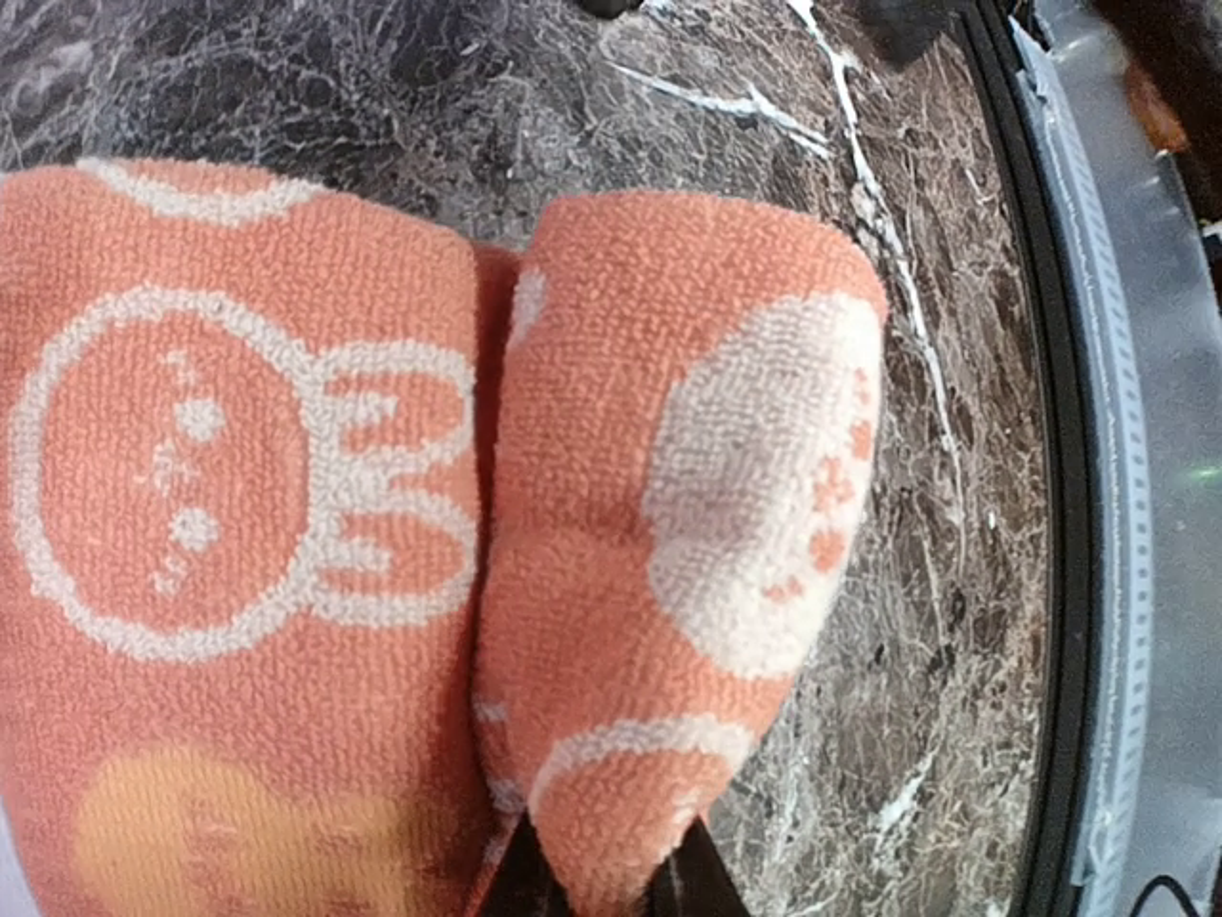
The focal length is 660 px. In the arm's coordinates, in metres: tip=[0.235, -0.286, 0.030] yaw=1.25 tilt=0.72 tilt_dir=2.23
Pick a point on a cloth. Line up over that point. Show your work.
Cloth: pixel (417, 533)
Where the gripper would land: (559, 773)
Gap right in the picture ≈ -0.030 m
Gap up in the picture ≈ 0.043 m
Picture right, in the arm's axes = (cos(yaw), sin(yaw)) = (cos(1.25), sin(1.25)) = (0.315, 0.949)
Picture up, in the arm's axes = (-sin(yaw), cos(yaw)) = (-0.949, 0.315)
Move = gap right × picture right + gap up × picture up = -0.030 × (0.315, 0.949) + 0.043 × (-0.949, 0.315) = (-0.050, -0.015) m
Goal = tip + move = (0.235, -0.286) + (-0.050, -0.015) = (0.185, -0.301) m
Length of the move = √((-0.050)² + (-0.015)²) = 0.052 m
Lined up before moving (within 0.02 m)? 0.052 ≥ 0.02, so no
